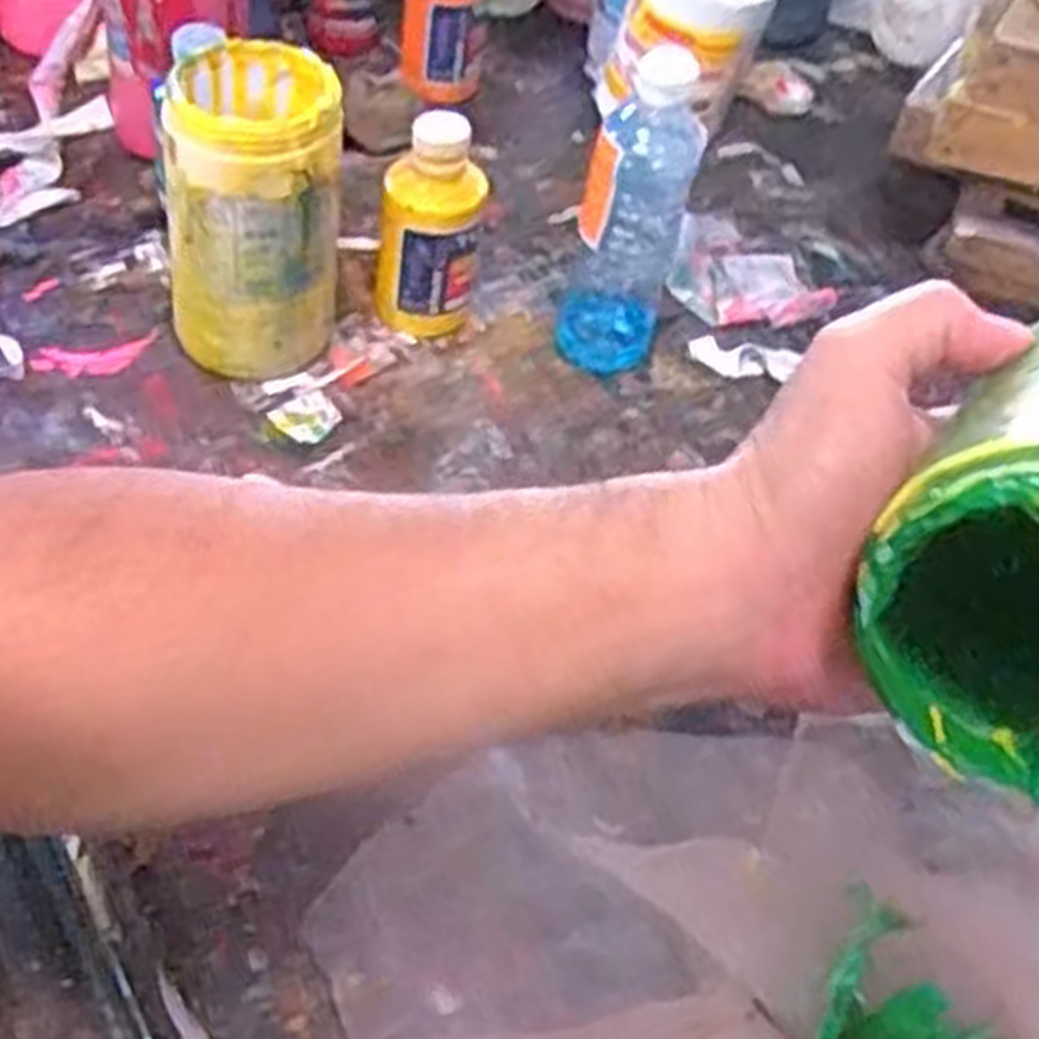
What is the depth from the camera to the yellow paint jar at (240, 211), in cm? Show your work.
Edges: (251, 39), (251, 383)
Physical size across the line of sight ≈ 19.4 cm
Size in pixels = 383 − 39 = 344 px
Focal length ≈ 1330 px
Distance = focal length × physical size / size in pixels = 1330 × 19.4 / 344 = 75.0 cm
